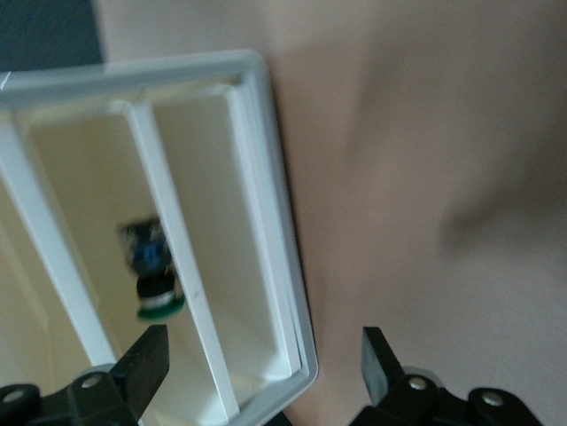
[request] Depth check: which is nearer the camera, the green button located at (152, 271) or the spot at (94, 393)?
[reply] spot at (94, 393)
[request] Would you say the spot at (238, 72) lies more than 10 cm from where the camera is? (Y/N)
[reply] Y
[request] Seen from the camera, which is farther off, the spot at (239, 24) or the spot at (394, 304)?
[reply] spot at (239, 24)
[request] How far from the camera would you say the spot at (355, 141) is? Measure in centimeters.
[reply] 20.0
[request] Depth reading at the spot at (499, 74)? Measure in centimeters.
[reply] 13.2
